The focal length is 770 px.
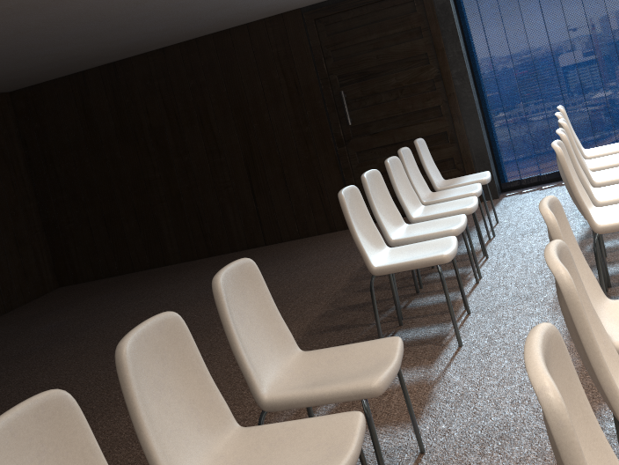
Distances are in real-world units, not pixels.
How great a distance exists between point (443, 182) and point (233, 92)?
2968mm

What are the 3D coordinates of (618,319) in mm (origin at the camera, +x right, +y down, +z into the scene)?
(1022, 285, 2575)

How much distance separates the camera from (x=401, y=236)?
4.90 meters

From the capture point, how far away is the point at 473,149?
25.9 feet

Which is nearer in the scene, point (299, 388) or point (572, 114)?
point (299, 388)

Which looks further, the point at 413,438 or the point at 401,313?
the point at 401,313

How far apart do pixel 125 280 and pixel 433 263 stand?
5696mm

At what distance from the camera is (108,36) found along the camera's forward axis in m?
6.95

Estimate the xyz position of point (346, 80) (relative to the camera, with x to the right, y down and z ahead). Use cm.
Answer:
(40, -163, 817)

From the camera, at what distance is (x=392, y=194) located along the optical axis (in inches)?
326

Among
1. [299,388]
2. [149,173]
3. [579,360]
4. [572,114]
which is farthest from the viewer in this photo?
[149,173]

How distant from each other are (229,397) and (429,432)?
1397mm

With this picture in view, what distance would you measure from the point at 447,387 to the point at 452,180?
334 cm

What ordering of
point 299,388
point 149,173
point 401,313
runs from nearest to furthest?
point 299,388, point 401,313, point 149,173

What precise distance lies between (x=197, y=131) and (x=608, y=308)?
6707 mm

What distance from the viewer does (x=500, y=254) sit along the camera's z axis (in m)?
5.70

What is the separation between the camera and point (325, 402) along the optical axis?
2647 mm

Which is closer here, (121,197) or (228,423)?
(228,423)

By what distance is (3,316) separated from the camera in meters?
8.81

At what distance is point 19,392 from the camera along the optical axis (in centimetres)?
556

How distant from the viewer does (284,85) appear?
834cm

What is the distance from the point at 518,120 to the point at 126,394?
6.52 metres

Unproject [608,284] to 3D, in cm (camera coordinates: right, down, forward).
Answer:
(168, 29, 434)
